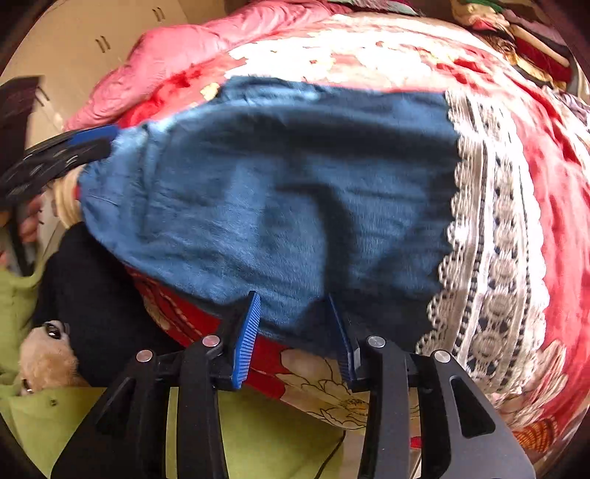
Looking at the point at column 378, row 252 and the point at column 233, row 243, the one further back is the point at column 233, row 243.
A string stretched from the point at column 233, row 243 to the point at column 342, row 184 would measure 75 mm.
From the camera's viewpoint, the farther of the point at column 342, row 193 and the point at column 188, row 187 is the point at column 188, row 187.
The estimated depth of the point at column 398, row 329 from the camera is 96 mm.
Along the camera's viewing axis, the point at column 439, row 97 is 132 mm out.
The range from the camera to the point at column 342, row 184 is 127 mm.
